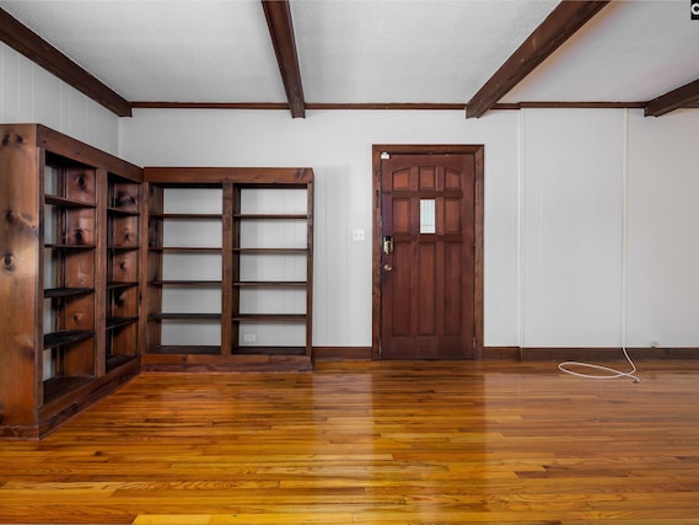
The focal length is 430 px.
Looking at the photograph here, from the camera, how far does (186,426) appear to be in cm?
267

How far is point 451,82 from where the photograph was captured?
3875 millimetres

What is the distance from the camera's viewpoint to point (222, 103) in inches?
169

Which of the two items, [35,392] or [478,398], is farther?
[478,398]

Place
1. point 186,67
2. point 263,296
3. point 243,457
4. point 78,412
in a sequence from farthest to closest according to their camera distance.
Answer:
point 263,296 > point 186,67 > point 78,412 > point 243,457

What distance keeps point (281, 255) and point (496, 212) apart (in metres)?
2.28

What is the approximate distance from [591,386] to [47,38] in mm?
4943

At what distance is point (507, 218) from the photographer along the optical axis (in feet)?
14.7

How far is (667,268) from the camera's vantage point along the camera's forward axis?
14.8 ft

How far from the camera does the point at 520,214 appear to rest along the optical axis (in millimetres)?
4476

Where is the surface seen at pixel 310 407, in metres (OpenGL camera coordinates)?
(-0.28, -1.03, -3.04)

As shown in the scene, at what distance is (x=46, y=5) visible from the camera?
8.48ft

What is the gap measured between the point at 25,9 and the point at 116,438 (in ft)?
8.89

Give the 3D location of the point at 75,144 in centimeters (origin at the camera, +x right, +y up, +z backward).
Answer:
(-188, 81, -287)

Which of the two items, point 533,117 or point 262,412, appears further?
point 533,117

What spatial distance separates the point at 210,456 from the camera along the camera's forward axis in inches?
88.7

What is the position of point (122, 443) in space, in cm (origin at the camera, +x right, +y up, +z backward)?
(-130, -103, -240)

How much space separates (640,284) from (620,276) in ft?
0.71

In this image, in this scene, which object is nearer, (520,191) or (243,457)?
(243,457)

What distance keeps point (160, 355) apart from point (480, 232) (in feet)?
11.0

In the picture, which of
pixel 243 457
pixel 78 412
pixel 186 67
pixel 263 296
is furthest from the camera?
pixel 263 296

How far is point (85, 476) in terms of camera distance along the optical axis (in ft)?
6.65

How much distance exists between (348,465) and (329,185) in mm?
2903
